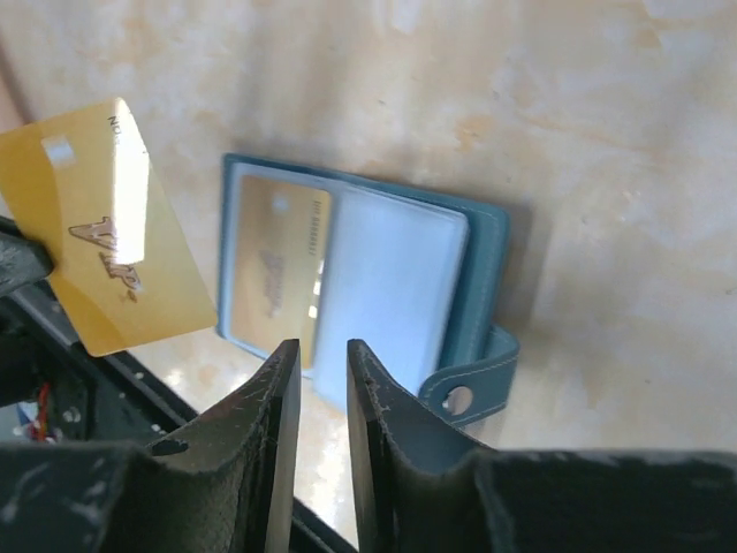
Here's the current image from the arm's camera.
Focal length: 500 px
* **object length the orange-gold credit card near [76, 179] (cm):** 8.4
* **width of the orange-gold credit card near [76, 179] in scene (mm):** 46
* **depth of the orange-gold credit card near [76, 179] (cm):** 16.7
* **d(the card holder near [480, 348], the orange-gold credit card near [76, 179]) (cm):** 14.9
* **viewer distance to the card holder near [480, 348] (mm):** 173
